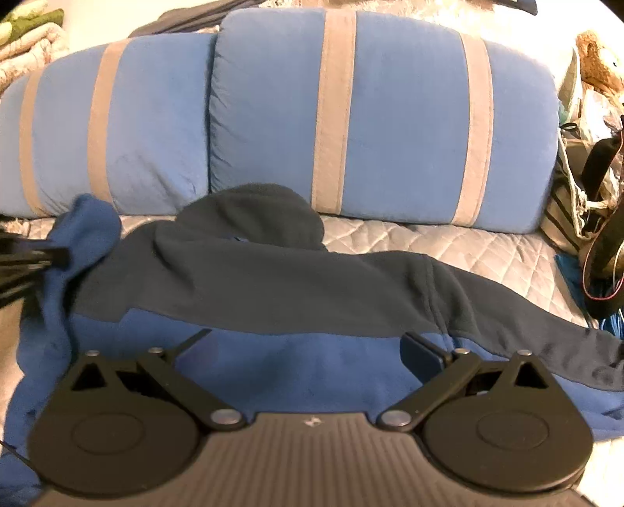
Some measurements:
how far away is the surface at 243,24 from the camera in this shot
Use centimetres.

30.1

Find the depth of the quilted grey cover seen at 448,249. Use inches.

14.0

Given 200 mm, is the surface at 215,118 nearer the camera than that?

no

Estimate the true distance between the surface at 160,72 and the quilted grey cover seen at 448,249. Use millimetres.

489

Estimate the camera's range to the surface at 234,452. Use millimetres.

44

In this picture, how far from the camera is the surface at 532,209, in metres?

0.384

